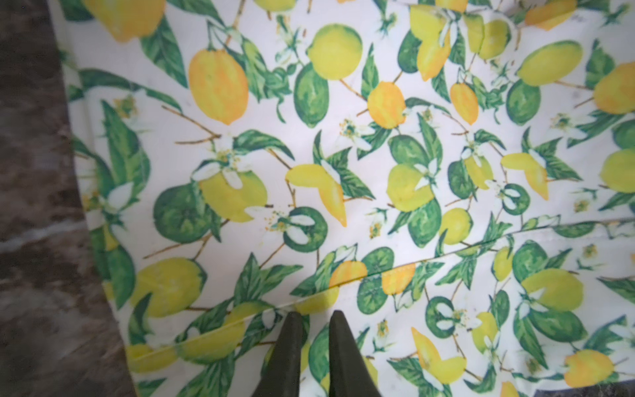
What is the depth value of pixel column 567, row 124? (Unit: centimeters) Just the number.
12.6

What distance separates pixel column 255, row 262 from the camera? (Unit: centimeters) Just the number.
9.0

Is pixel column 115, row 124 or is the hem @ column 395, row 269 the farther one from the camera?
hem @ column 395, row 269

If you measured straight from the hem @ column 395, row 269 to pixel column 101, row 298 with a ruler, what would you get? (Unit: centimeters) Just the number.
12.1

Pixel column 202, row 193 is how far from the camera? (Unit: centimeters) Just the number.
8.2

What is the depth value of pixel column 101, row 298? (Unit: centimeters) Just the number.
8.1

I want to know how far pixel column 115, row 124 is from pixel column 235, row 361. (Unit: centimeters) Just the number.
9.0

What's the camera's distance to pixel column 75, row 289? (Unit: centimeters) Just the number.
7.9

